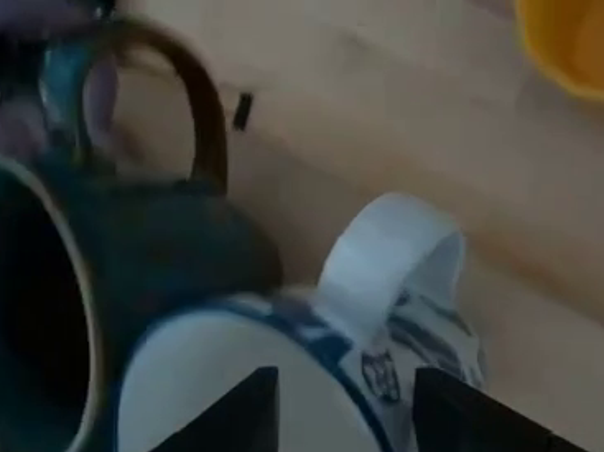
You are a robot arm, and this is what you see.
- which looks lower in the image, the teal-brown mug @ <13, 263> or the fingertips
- The fingertips
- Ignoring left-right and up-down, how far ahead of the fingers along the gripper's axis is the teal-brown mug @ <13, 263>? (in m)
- Around 0.079 m
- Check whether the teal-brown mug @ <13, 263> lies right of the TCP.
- No
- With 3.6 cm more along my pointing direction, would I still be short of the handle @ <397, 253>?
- No
